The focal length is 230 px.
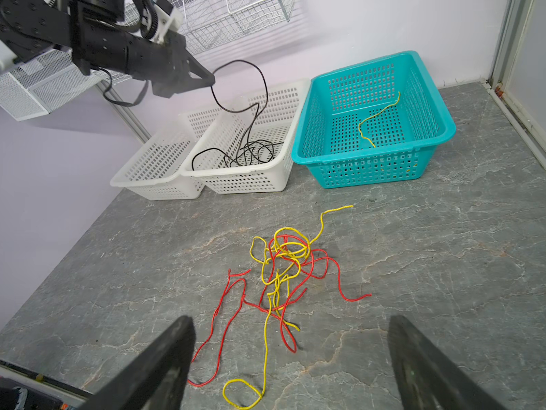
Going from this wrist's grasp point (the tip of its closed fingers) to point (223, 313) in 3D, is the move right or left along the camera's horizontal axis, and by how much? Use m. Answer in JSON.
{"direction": "left", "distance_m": 0.088}

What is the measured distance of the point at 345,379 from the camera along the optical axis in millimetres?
278

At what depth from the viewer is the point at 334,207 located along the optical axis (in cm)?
44.5

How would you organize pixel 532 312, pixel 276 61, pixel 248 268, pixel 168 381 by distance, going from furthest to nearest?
1. pixel 276 61
2. pixel 248 268
3. pixel 532 312
4. pixel 168 381

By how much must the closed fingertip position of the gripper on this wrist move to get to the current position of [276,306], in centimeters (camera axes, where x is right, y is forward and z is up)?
(0.1, 26.8, -10.0)

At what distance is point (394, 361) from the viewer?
87 mm

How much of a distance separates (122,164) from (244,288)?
80.0cm

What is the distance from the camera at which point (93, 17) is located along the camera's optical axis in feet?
1.048

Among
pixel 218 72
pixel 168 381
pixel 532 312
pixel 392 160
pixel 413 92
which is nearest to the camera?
pixel 168 381

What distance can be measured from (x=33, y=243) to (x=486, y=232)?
1.043 meters

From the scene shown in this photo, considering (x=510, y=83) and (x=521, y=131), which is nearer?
(x=521, y=131)

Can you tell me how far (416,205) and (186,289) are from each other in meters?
0.446

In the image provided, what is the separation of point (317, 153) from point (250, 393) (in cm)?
41.7

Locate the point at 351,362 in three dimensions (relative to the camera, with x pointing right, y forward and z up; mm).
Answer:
(99, 286, -183)

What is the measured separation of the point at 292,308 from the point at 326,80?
535mm

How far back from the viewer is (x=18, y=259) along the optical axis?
0.667 m

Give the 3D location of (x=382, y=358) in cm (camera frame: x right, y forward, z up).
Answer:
(13.3, 27.6, -17.4)

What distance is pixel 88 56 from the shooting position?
0.324 metres

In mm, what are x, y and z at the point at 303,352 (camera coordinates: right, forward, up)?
(42, 314, -186)

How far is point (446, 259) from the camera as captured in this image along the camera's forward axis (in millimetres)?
311

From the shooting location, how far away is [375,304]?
313 mm

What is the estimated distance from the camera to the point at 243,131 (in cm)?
72.8

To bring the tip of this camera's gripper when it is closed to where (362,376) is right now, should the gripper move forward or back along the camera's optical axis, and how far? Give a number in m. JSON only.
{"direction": "forward", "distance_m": 0.178}

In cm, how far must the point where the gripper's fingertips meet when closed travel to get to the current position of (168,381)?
4.6

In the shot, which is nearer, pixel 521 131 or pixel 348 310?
pixel 348 310

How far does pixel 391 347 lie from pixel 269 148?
1.945 feet
